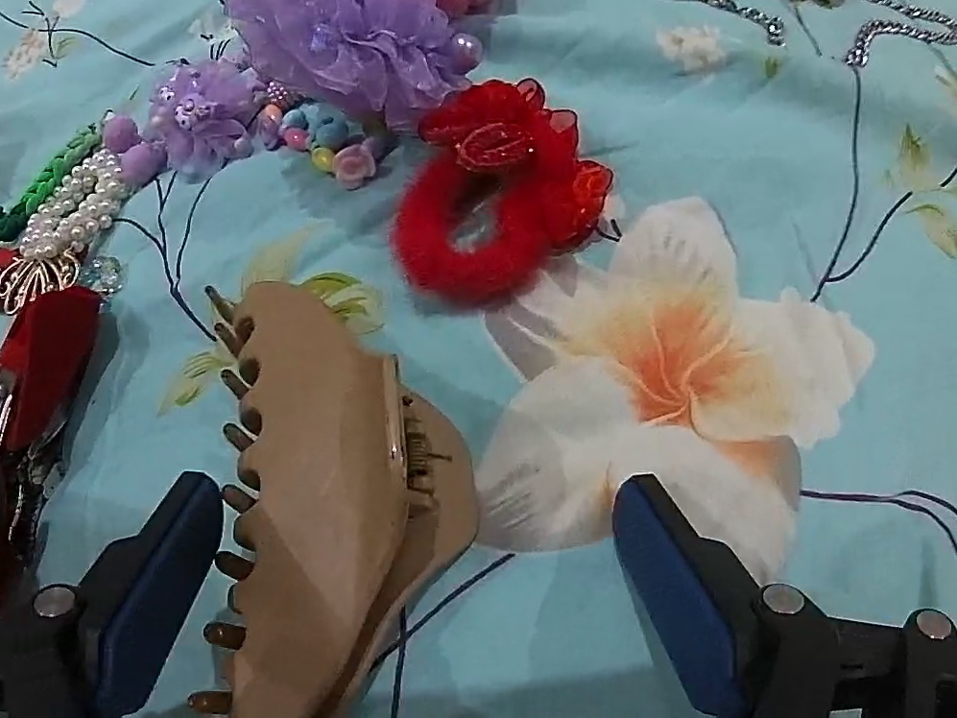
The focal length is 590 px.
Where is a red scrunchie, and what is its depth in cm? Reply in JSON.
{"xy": [497, 131], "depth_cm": 13.9}
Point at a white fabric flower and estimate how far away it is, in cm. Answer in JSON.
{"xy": [646, 361], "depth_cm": 13.3}
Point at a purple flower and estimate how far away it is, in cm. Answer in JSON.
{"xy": [358, 40], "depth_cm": 12.8}
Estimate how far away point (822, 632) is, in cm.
6.1
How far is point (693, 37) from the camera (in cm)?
16.4
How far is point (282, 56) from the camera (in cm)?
13.6
